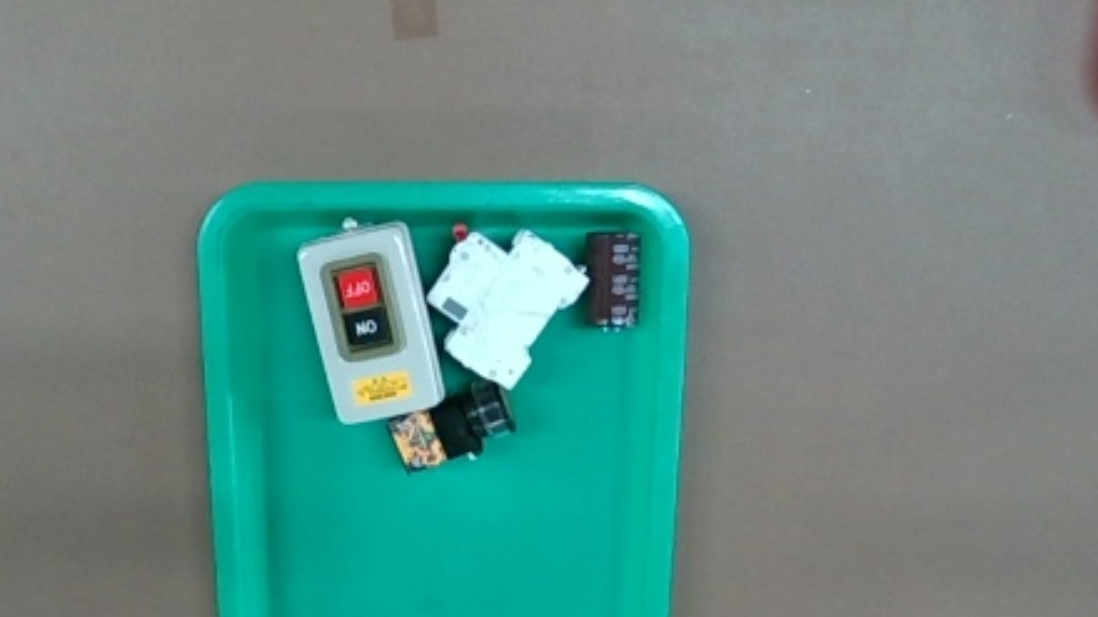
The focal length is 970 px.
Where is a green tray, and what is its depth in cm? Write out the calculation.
Location: (480, 600)
Edges: (210, 464), (677, 464)
Size in pixels = 677 - 210 = 467 px
Real size ≈ 26.2 cm
Distance from the camera = focal length × real size / size in pixels = 970 × 26.2 / 467 = 54.4 cm
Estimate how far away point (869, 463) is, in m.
0.566
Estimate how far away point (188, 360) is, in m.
0.561
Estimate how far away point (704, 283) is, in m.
0.542
